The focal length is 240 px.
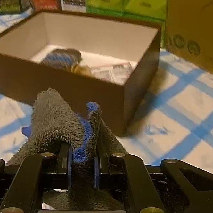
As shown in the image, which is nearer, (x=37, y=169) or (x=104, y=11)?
(x=37, y=169)

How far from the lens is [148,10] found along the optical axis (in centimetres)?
61.7

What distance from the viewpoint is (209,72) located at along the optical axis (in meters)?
0.559

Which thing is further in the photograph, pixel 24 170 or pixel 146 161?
pixel 146 161

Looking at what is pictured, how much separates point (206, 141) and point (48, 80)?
30.1cm

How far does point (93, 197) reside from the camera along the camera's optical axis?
127 millimetres

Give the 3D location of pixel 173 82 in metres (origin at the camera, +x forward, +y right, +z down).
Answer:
(0.535, 0.154, -0.054)

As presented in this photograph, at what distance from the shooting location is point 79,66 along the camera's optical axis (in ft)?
1.761

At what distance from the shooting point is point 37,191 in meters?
0.071

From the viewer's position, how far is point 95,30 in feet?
1.927

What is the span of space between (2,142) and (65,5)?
0.571 metres

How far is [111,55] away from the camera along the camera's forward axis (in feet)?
2.019

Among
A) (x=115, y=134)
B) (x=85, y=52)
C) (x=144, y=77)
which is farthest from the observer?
(x=85, y=52)

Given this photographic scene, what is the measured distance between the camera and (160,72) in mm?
565

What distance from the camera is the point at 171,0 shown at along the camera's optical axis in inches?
21.65

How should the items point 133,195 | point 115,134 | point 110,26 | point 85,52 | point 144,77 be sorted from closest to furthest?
point 133,195, point 115,134, point 144,77, point 110,26, point 85,52

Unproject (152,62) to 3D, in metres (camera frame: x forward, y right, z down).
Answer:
(0.492, 0.097, -0.091)

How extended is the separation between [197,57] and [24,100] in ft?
1.406

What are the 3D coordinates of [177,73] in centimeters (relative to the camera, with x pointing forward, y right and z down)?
(55.7, 17.2, -7.6)

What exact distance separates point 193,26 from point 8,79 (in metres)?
0.443

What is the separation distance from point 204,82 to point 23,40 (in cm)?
46.4

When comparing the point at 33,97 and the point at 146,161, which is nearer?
the point at 146,161

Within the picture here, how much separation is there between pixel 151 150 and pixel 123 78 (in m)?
0.203
